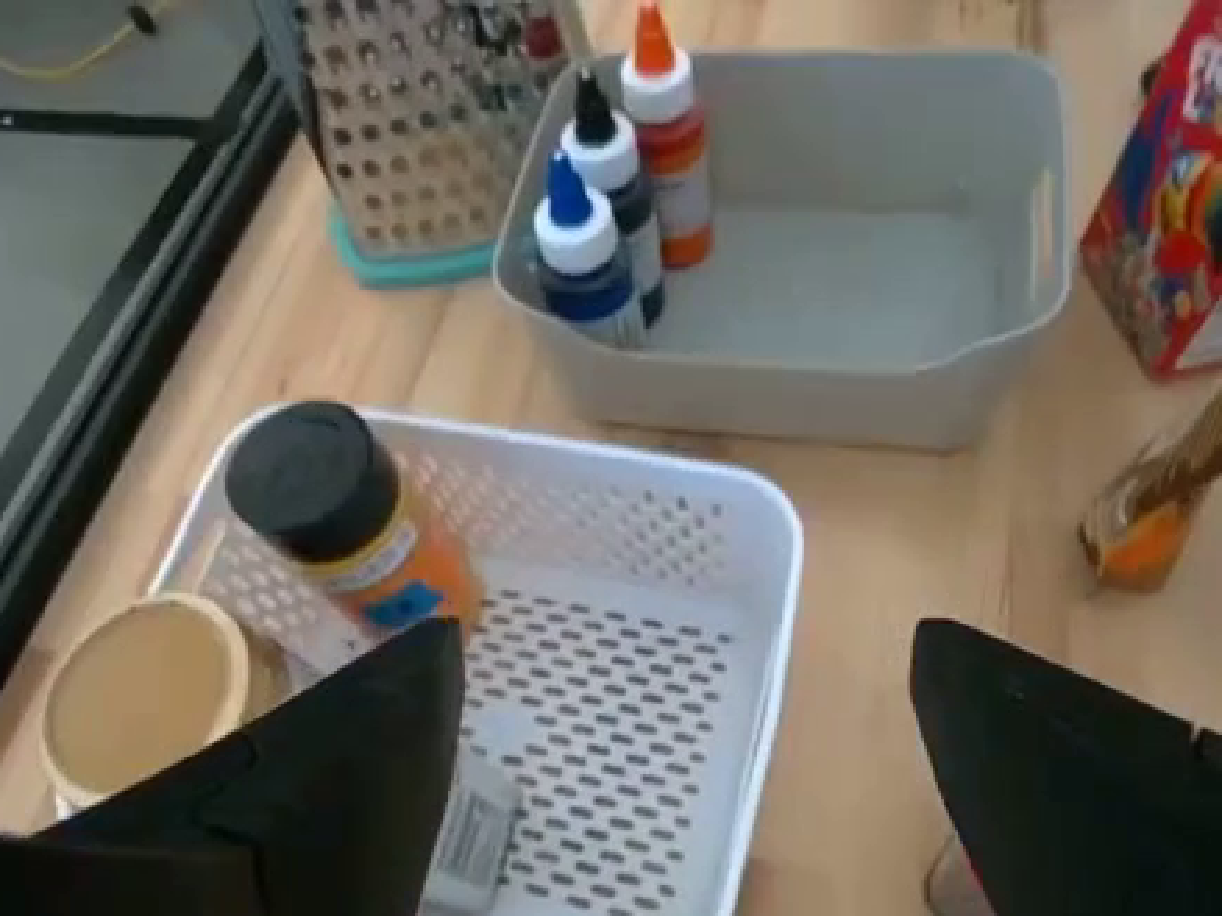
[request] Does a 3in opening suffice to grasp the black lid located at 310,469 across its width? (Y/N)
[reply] Y.
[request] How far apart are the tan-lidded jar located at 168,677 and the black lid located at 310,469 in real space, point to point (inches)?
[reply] 2.6in.
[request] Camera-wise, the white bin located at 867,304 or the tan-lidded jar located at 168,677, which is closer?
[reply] The tan-lidded jar.
